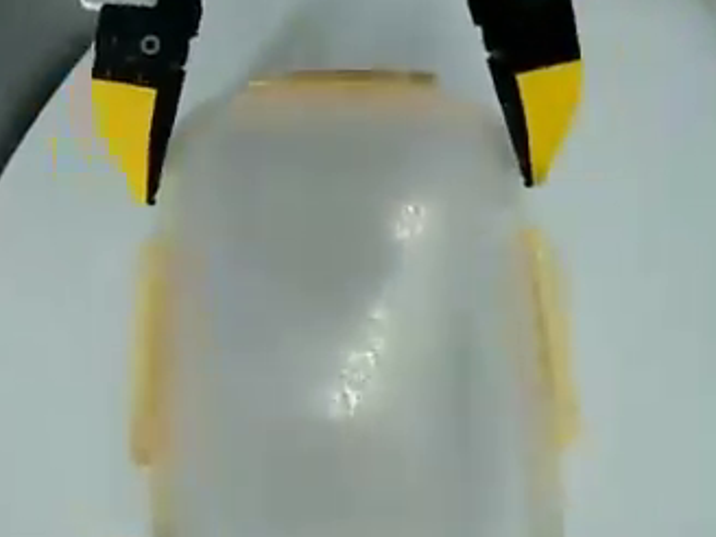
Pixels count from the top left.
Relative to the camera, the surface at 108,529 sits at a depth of 5.8 inches.
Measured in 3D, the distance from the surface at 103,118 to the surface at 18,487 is 6.4 inches.
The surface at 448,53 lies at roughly 10.1 inches from the camera.
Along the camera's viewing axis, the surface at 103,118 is 4.6 inches out.
